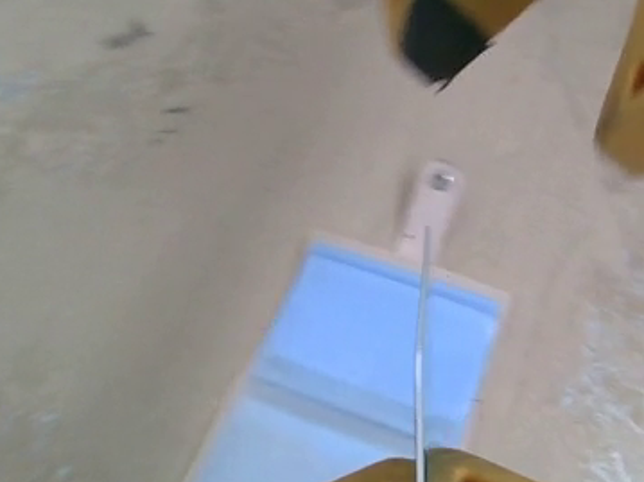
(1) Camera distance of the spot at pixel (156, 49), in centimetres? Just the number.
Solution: 44.2
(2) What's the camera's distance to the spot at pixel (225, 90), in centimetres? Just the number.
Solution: 42.1
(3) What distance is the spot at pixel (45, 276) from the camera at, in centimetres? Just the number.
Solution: 35.1
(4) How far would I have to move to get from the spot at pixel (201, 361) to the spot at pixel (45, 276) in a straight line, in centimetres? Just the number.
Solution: 9.0
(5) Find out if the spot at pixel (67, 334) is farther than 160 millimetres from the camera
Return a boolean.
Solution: true
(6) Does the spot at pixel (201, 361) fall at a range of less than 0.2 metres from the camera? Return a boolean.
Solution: false
